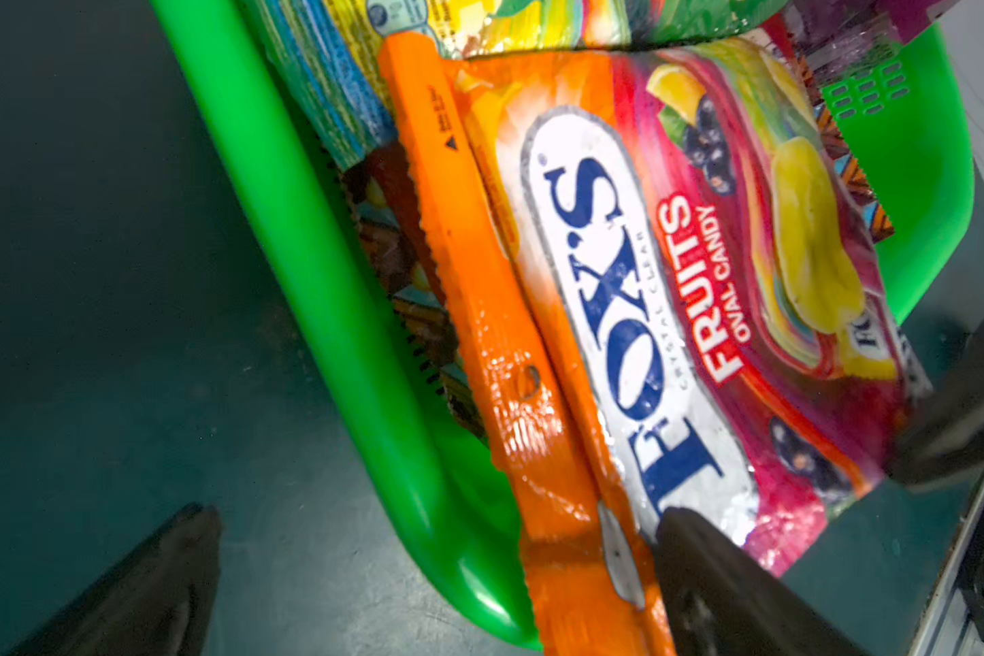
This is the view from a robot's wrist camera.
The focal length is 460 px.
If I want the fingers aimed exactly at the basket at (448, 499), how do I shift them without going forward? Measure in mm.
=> right: 2 mm, then up: 1 mm
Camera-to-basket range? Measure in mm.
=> 101 mm
